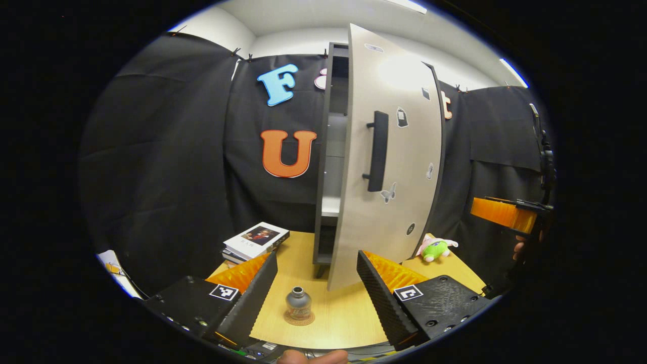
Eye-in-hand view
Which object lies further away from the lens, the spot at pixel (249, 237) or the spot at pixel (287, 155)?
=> the spot at pixel (287, 155)
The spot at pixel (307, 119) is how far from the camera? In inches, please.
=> 32.5 in
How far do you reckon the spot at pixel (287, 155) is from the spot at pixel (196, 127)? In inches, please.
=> 21.9 in
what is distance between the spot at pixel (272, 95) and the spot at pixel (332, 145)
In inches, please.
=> 21.8 in
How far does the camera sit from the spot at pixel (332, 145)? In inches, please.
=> 25.7 in
